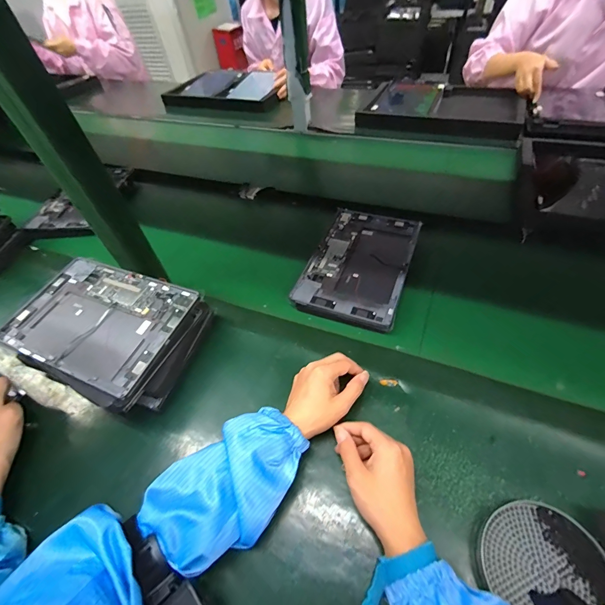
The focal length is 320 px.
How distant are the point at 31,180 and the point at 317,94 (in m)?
1.11

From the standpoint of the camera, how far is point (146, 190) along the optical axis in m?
0.86

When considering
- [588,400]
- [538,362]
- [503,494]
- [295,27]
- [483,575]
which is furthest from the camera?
[295,27]

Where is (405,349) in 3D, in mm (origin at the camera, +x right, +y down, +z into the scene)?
(152, 69, 469)

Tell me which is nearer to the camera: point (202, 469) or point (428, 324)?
point (202, 469)

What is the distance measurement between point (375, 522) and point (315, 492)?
0.08 metres

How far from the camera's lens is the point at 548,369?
430 mm

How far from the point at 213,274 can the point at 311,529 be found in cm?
41.6

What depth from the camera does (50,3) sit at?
54.83 inches

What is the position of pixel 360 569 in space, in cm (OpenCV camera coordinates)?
(5.9, 27.3, 32.6)

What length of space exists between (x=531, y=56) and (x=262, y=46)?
1022 millimetres

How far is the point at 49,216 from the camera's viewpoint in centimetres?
74.4

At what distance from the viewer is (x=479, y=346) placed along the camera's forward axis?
18.06 inches

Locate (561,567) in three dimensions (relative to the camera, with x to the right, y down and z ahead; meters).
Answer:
(0.248, 0.253, 0.305)

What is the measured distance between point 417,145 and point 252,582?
3.176ft

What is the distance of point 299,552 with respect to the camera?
0.34 meters

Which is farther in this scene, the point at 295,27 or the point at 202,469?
the point at 295,27

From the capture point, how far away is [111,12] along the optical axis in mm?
1379

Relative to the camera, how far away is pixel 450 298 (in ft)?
1.72

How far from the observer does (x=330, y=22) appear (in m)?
1.18

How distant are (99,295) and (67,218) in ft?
1.25

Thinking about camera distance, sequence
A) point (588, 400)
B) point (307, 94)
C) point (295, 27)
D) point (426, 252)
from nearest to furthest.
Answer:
1. point (588, 400)
2. point (426, 252)
3. point (295, 27)
4. point (307, 94)

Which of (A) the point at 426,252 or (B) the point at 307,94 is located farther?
(B) the point at 307,94
